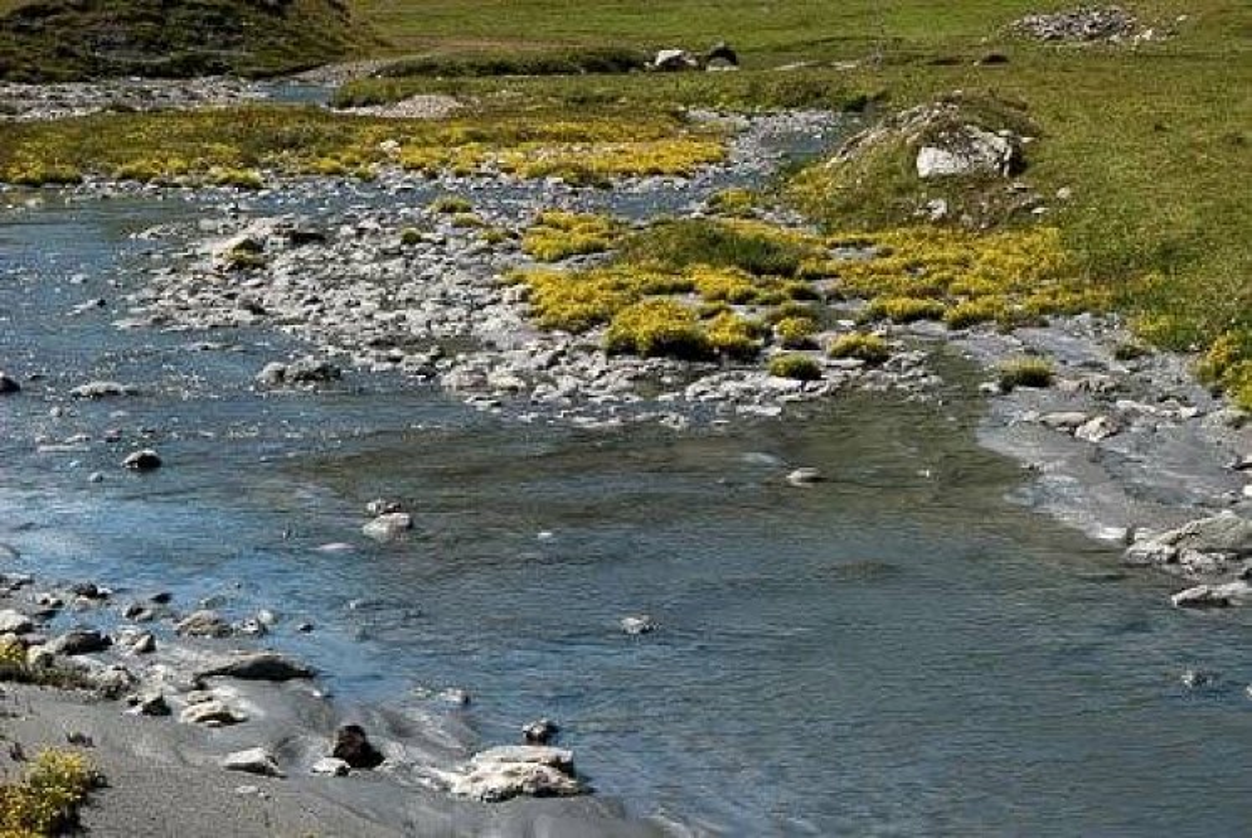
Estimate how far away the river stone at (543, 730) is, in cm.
1441.4
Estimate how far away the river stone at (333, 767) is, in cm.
1363.7
